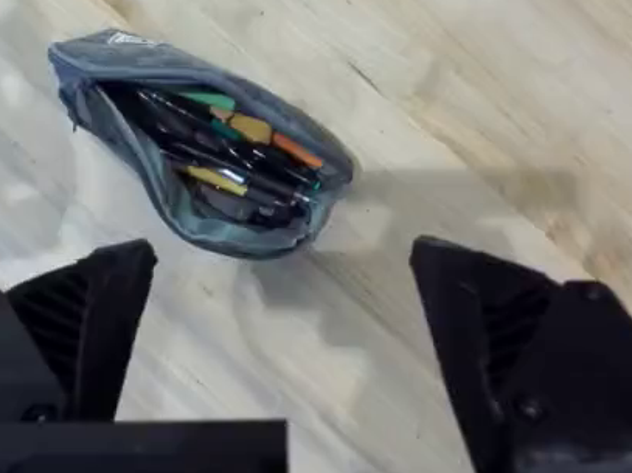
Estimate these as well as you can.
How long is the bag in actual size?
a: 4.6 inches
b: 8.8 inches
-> b
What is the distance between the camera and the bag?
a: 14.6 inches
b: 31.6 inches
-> a
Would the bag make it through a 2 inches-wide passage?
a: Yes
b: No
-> b
